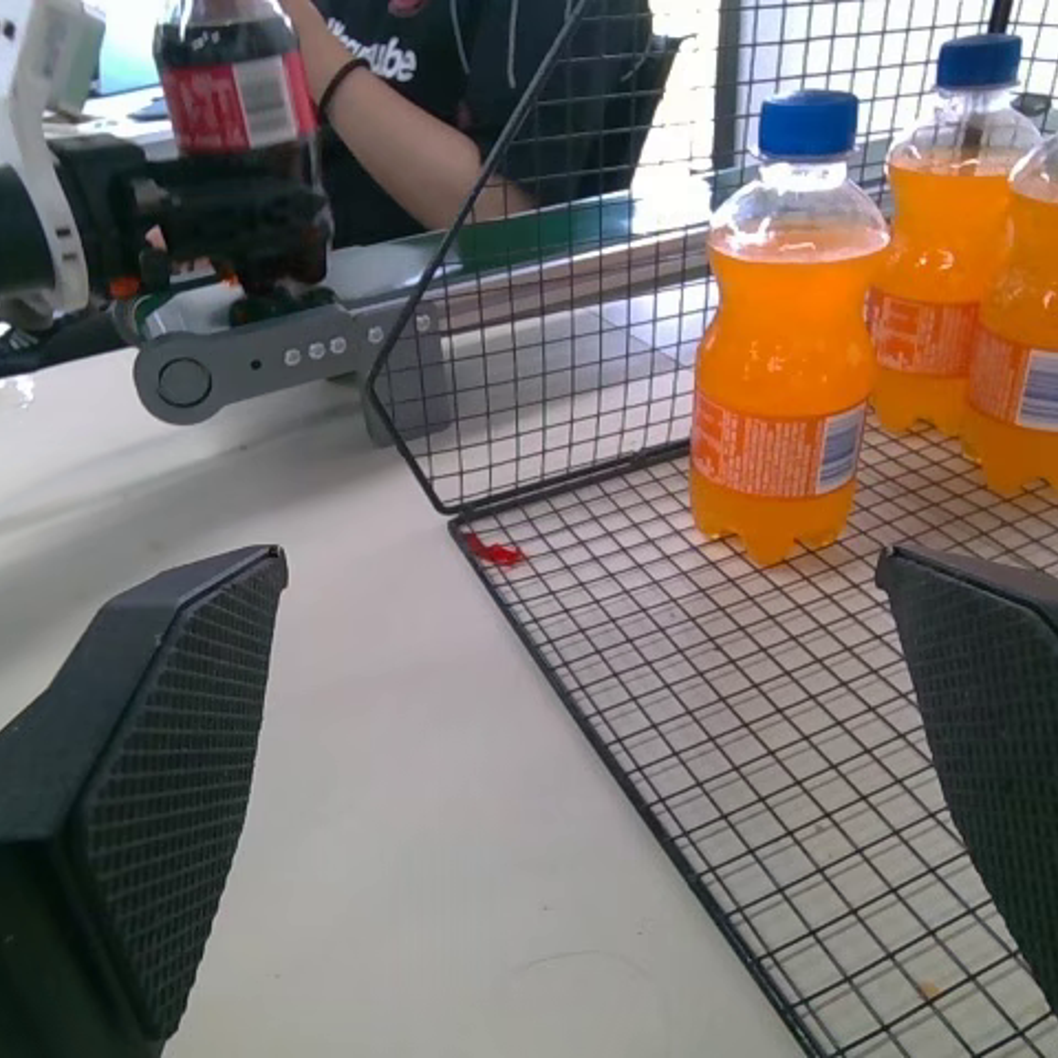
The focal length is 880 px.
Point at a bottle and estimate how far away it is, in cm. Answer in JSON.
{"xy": [799, 241], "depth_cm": 27.5}
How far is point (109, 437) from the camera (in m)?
0.49
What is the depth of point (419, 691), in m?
0.29
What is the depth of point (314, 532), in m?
0.39
